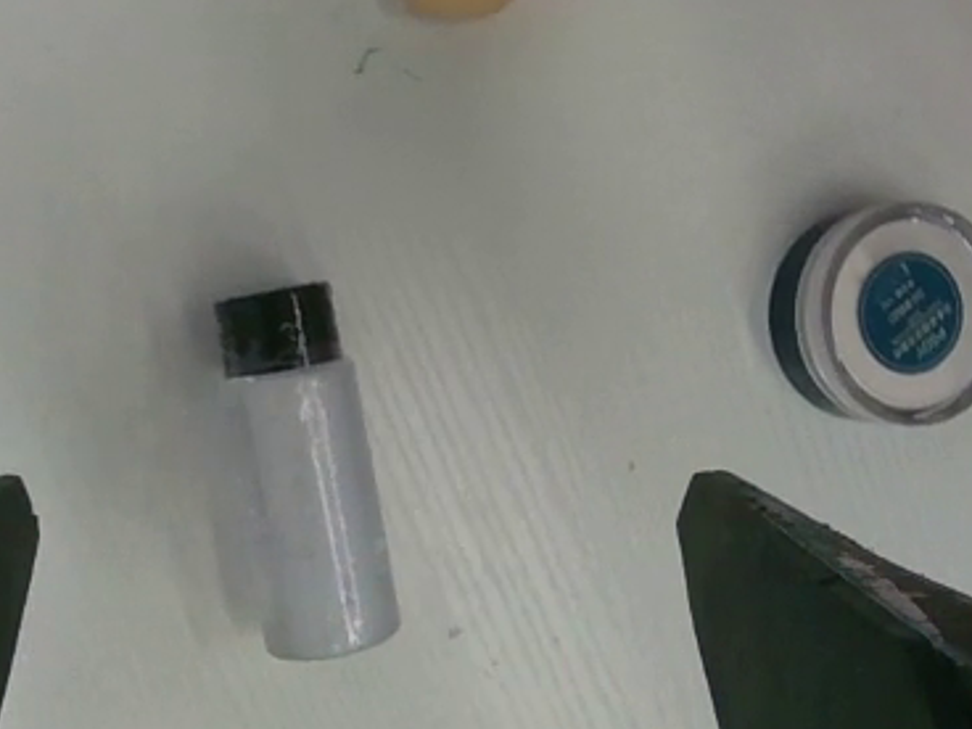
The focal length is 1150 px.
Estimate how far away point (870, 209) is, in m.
0.324
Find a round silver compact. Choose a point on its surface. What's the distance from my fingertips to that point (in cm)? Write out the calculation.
Where the fingertips would meet: pixel (354, 498), depth ~ 14.9 cm
Round silver compact: pixel (891, 299), depth ~ 32.1 cm
Ahead = object depth - fingertip depth = 32.1 - 14.9 = 17.2 cm
Right of the fingertips ~ 14.9 cm
Down from the fingertips ~ -3.4 cm
Straight-line distance = sqrt(ahead**2 + right**2 + down**2) = sqrt(17.2**2 + 14.9**2 + (-3.4)**2) = 23.0 cm
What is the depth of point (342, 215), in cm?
31.0
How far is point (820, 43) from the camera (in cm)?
34.3
